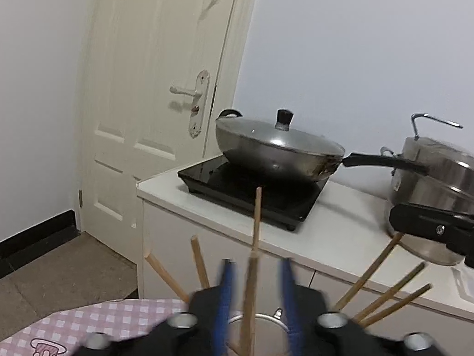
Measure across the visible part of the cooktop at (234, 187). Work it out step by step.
True size ≈ 28.3 cm
Edge pixels: (178, 174), (312, 206)
Size in the image = √((312 - 178)² + (206 - 174)²) = 138 px
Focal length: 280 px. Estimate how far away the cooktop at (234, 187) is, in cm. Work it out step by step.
Depth = focal length · true size / size in the image = 280 · 28.3 / 138 = 57.4 cm
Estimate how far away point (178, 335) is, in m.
0.071
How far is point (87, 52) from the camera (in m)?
1.142
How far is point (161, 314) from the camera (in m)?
0.363
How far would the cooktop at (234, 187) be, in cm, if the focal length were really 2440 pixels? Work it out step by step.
Depth = focal length · true size / size in the image = 2440 · 28.3 / 138 = 500.4 cm
